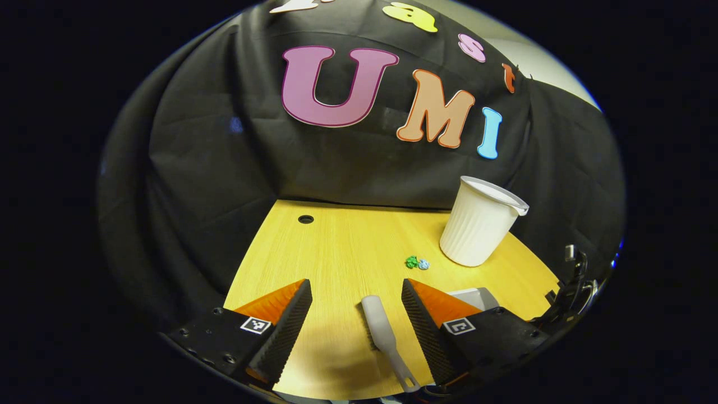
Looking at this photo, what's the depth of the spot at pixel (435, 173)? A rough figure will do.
618 mm

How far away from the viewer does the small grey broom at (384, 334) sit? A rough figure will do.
201 mm

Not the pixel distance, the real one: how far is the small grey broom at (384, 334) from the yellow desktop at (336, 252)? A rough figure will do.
266 mm

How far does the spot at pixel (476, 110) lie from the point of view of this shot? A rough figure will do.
467 mm

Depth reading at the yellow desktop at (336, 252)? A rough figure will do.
436 mm

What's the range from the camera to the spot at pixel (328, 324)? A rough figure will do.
246 mm

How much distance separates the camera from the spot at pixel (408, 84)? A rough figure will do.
412 mm

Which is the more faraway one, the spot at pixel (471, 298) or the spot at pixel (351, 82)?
The spot at pixel (351, 82)

